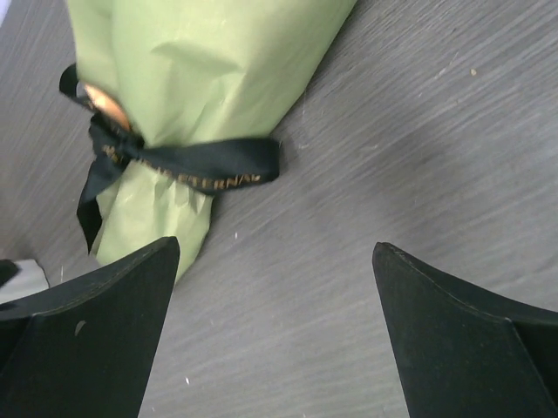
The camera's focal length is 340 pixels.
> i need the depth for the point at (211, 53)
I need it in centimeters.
17.9 centimeters
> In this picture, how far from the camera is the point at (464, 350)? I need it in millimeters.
76 millimeters
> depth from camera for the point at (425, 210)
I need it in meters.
0.209 meters
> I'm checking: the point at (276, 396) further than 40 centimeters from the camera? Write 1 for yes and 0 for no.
0
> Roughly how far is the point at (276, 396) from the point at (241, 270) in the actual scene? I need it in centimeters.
11.1 centimeters
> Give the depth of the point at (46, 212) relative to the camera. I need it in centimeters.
44.9 centimeters
